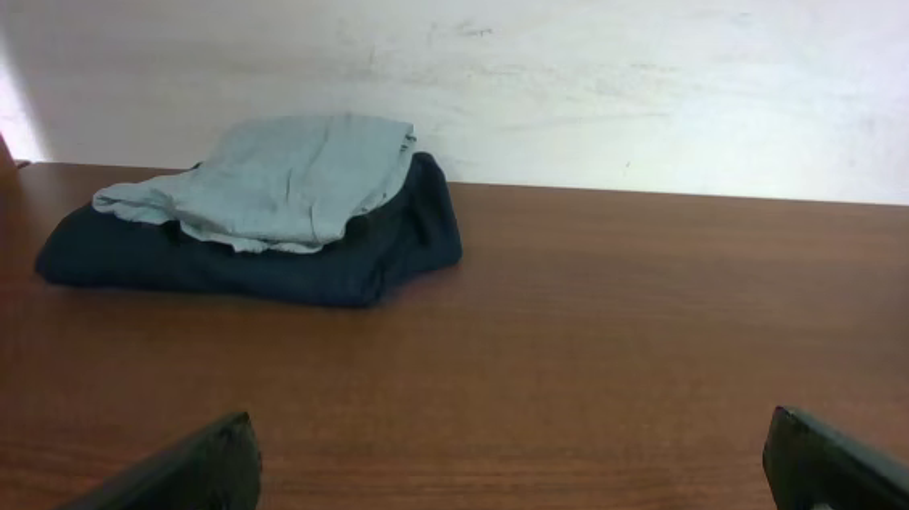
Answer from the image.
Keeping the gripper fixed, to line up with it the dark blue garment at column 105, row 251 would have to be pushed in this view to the right.
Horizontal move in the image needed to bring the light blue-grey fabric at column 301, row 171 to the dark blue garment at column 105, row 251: left.
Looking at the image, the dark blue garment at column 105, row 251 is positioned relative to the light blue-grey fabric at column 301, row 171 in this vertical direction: down.
